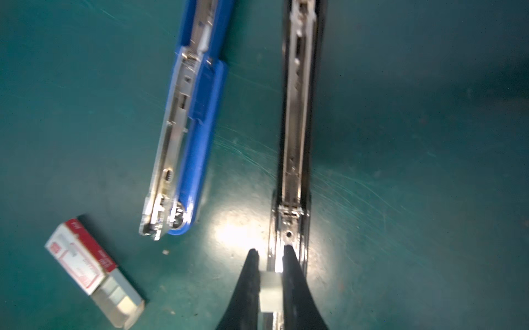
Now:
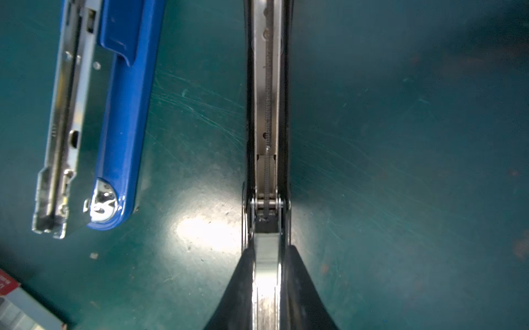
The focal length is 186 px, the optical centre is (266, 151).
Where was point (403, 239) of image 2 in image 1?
[413, 271]
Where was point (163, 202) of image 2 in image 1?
[215, 218]
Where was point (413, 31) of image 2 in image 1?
[421, 97]
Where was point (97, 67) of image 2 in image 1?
[185, 130]
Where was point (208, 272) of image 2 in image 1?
hidden
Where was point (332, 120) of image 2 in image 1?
[349, 165]
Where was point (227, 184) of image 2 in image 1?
[263, 209]
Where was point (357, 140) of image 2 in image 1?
[370, 183]
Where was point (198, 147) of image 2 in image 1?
[243, 180]
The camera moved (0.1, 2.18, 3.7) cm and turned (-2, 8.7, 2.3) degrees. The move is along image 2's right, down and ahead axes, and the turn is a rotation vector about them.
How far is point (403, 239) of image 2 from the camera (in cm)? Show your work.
Same point in image 1: (413, 271)
Lens distortion: small, but non-square pixels can throw off triangulation
Depth: about 12.8 cm
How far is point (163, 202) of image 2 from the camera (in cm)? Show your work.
Same point in image 1: (215, 218)
Lens distortion: small
With the camera's turn undone = (215, 218) rotated by (2, -8.7, -2.3) degrees = (187, 217)
Disparity in x = 187 - 163 = 24 px
Pixels from centre = 187 - 266 = -79 px
Depth = (focal length * move right - pixels from centre * move ahead) / disparity = (186 * 0.1 - (-79) * 3.7) / 24 = (18.6 - (-292.3)) / 24 = 310.9 / 24 = 13.0 cm
